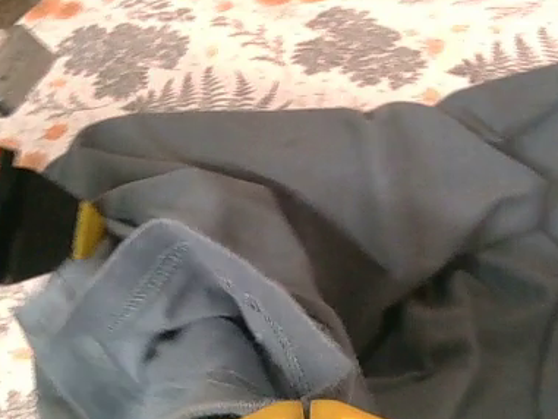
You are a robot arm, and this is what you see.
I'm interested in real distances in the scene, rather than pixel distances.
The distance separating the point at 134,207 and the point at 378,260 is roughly 14.4 cm.
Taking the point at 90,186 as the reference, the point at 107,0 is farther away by 21.4 cm.
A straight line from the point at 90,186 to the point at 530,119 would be 31.9 cm long.
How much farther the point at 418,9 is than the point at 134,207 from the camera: 17.8 cm.
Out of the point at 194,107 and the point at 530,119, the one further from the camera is the point at 194,107.
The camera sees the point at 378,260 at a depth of 33.3 cm.
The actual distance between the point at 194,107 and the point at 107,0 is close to 22.0 cm.
